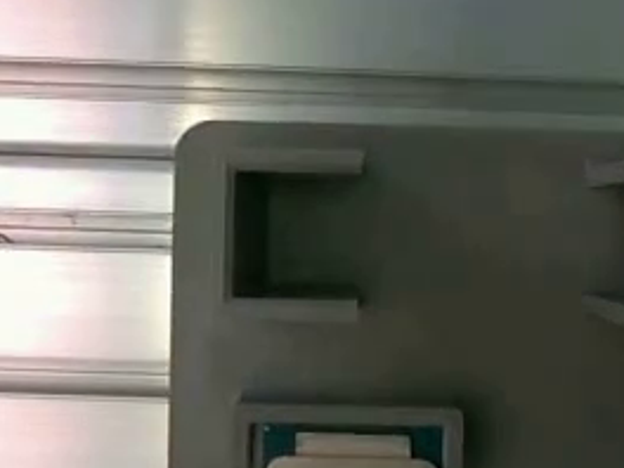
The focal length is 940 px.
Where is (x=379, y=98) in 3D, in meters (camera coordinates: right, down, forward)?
(0.018, -0.036, 0.247)

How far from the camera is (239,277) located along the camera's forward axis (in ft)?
0.69

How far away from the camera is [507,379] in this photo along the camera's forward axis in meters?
0.24

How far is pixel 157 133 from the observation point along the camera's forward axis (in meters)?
0.25

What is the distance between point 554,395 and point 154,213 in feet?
0.38

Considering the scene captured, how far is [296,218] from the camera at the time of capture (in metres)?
0.24

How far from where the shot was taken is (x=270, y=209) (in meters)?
0.24

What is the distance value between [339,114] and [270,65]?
0.02 metres

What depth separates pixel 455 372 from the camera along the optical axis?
24.2cm

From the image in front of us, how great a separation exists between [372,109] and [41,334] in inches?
4.16

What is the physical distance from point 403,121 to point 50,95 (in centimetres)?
9.3

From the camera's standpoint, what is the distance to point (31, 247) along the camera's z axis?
0.25 m

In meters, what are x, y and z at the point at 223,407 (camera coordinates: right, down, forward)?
(-0.023, 0.045, 0.243)

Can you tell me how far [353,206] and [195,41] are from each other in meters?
0.06

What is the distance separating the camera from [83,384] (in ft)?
0.82

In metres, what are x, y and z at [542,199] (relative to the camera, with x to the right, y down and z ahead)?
(0.060, -0.009, 0.239)

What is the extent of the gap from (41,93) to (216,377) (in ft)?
0.29

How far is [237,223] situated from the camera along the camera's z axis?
209mm
